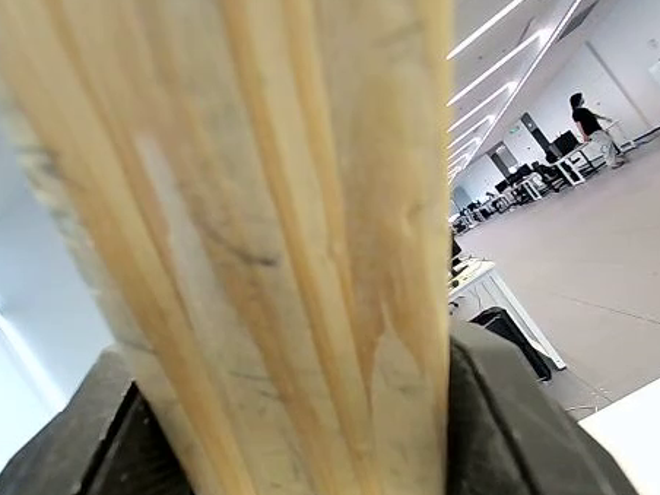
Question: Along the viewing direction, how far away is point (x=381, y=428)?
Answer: Depth: 6.3 cm.

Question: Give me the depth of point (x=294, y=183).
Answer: 5.4 cm from the camera.

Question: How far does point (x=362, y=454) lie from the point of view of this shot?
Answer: It's about 6.5 cm away.

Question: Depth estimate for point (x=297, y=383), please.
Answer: Maybe 6.0 cm.

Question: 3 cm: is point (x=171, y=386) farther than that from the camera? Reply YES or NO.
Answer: YES

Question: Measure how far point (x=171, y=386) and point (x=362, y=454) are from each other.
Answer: That's roughly 3.1 cm.

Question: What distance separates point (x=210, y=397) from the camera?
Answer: Somewhere near 6.1 cm.

